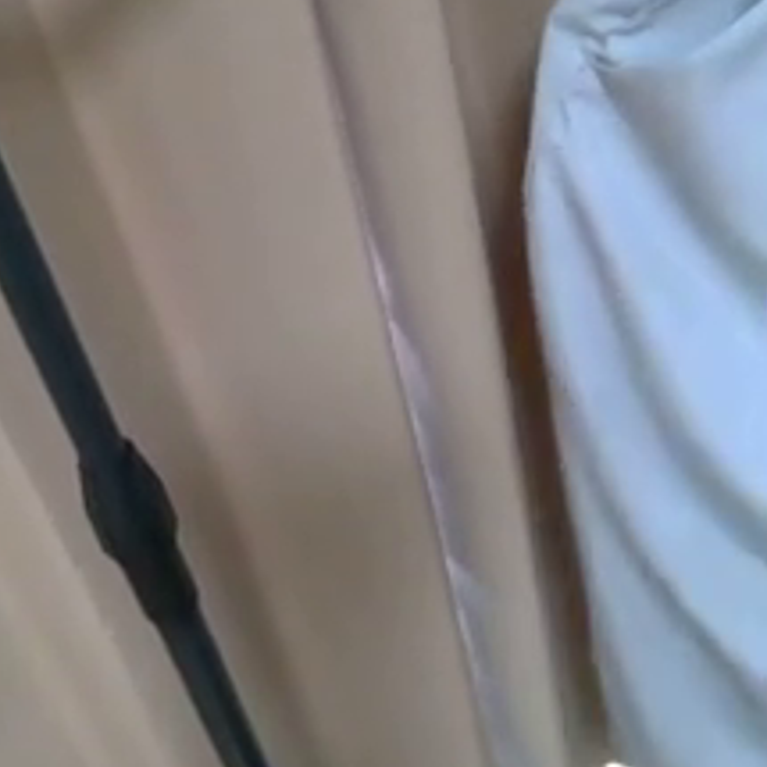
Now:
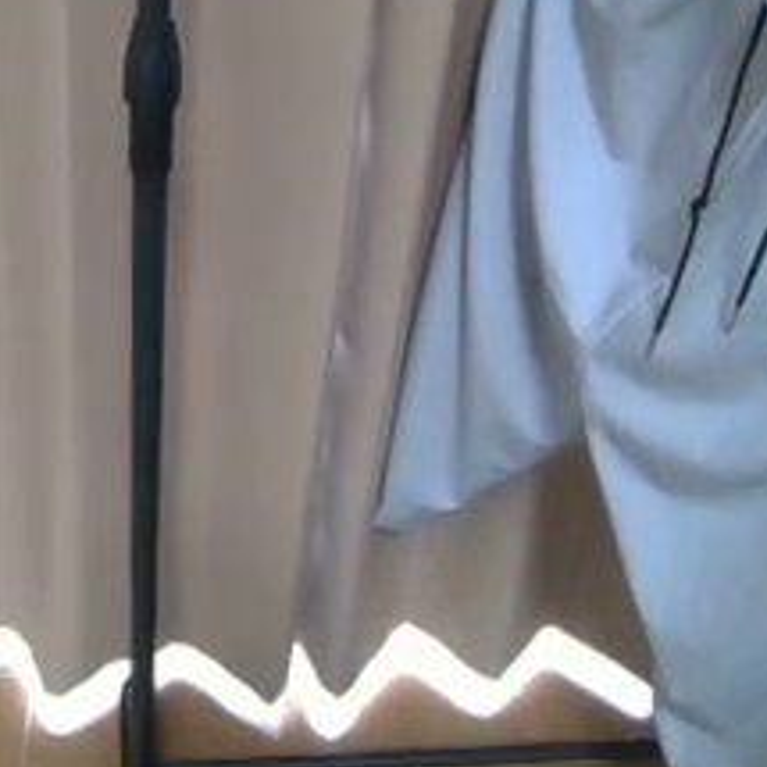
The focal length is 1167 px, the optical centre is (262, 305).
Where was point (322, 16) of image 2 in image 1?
[300, 247]
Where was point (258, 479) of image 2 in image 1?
[411, 724]
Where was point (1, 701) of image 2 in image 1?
out of view
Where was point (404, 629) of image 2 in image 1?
out of view
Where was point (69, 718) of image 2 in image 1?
out of view
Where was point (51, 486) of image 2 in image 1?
out of view
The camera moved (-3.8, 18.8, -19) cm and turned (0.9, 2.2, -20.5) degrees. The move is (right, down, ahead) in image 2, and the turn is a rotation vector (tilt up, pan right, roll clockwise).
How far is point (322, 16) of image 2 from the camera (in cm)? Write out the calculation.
In image 1: (300, 247)
Lens distortion: small
Corrected for the turn = (300, 247) rotated by (-0.9, -2.2, 20.5) degrees = (271, 274)
Parallax in y = 274 - 16 = 258 px
Pixels from centre = 274 - 305 = -31 px
Depth = (focal length × move down - pixels from centre × move ahead) / parallax = (1167 × 18.8 - (-31) × (-19)) / 258 = (21939.6 - 589) / 258 = 21350.6 / 258 = 82.8 cm
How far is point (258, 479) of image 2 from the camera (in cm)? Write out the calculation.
In image 1: (411, 724)
Lens distortion: small
Corrected for the turn = (411, 724) rotated by (-0.9, -2.2, 20.5) degrees = (208, 762)
Parallax in y = 762 - 479 = 283 px
Pixels from centre = 762 - 305 = 457 px
Depth = (focal length × move down - pixels from centre × move ahead) / parallax = (1167 × 18.8 - 457 × (-19)) / 283 = (21939.6 - (-8683)) / 283 = 30622.6 / 283 = 108.2 cm
